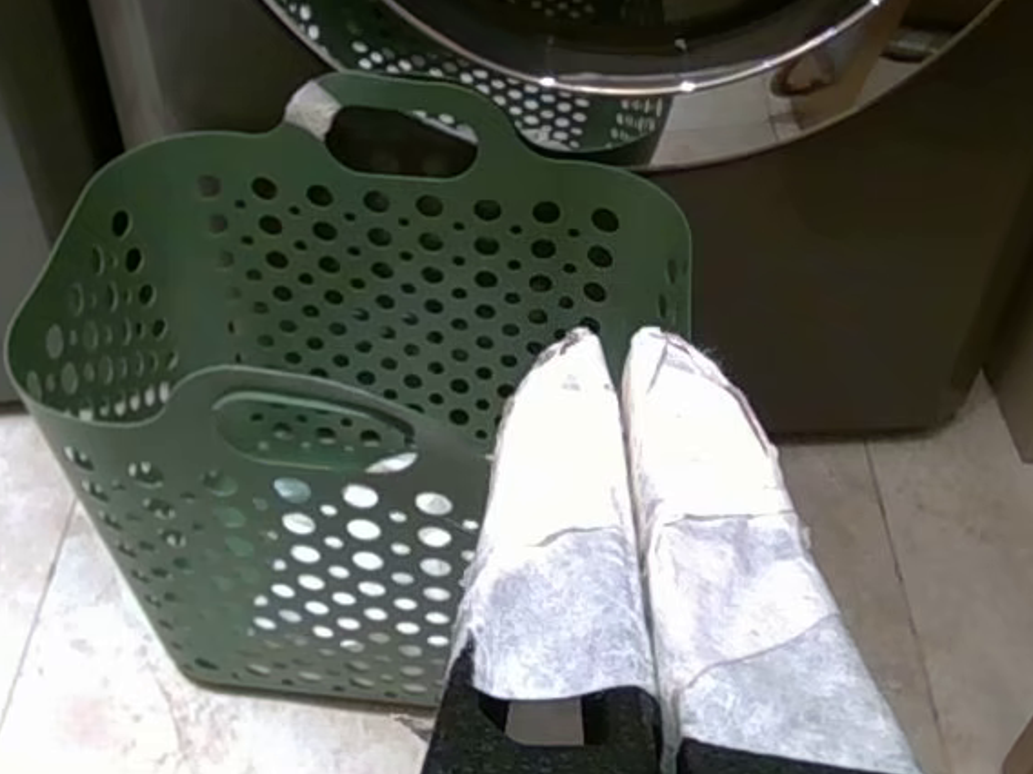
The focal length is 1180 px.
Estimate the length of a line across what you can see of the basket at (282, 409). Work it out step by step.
Physical span ≈ 38.7 cm
Edges: (145, 614), (489, 104)
Span in the image = sqrt((489 - 145)^2 + (614 - 104)^2) = 615 px
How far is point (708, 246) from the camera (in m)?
0.829
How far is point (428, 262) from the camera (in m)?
0.822
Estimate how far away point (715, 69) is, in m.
0.718
